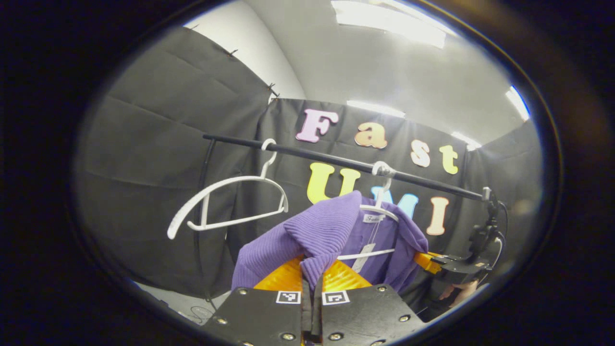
Give me the depth of the purple sweater seen at [319, 235]. [inches] Digits only.
=> 5.2
please estimate depth for the black rail seen at [336, 158]
[inches] Digits only.
=> 11.7
how far away is point [263, 121] from the camera in this shot
[inches] Digits only.
=> 44.9
Tell me how far into the scene point [268, 110] sits, measured from the camera. [inches] Digits only.
=> 47.2
At what distance from the camera does point [217, 262] appear, in inches? Digits only.
=> 31.0
